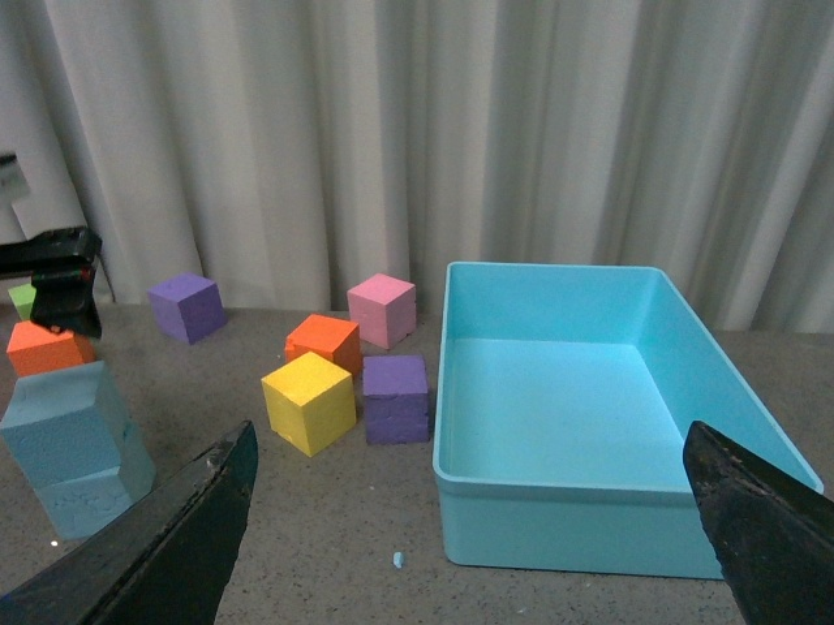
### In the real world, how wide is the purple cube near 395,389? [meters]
0.057 m

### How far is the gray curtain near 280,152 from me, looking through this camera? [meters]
0.615 m

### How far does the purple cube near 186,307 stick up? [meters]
0.062 m

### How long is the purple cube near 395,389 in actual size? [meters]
0.082 m

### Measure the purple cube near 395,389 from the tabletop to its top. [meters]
0.064 m

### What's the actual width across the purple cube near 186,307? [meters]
0.084 m

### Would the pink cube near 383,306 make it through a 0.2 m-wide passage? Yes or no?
yes

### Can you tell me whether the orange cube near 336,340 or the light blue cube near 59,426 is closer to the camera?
the light blue cube

